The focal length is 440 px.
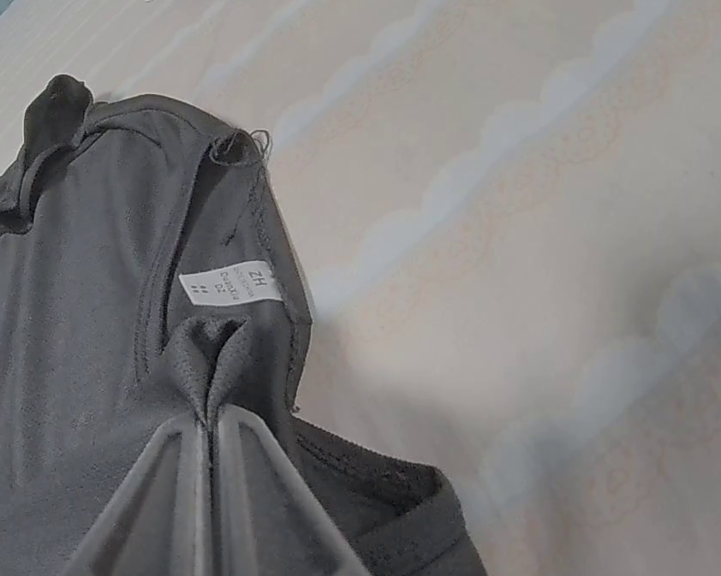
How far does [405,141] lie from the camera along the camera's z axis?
0.166 meters

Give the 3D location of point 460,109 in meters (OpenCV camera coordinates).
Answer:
(0.040, -0.064, 0.162)

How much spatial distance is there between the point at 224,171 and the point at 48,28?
1.748 feet

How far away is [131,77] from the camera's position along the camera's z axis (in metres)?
0.269

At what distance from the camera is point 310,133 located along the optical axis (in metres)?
0.185

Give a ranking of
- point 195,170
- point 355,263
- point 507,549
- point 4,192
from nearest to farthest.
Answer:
point 507,549 → point 355,263 → point 195,170 → point 4,192

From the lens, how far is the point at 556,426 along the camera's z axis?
120mm

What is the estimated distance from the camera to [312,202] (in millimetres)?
172

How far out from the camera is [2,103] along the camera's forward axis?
0.389 m

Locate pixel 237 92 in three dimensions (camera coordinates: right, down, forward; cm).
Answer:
(-6.1, -10.2, 21.4)

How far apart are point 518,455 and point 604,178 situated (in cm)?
8.2

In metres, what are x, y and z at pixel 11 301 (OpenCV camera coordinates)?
(-0.208, 0.018, 0.218)

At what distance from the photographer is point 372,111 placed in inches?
6.95

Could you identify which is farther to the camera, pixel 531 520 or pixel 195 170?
pixel 195 170

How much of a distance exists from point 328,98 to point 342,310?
9.7 centimetres

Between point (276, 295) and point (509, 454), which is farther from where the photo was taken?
point (276, 295)

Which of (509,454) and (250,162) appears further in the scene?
(250,162)

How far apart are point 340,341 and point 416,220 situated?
4.7 centimetres

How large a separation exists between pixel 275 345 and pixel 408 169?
0.079m

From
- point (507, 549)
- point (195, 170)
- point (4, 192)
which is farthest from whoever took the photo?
point (4, 192)

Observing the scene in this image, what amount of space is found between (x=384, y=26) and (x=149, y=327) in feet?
0.565

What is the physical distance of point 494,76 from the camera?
6.35 inches

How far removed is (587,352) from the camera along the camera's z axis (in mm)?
123
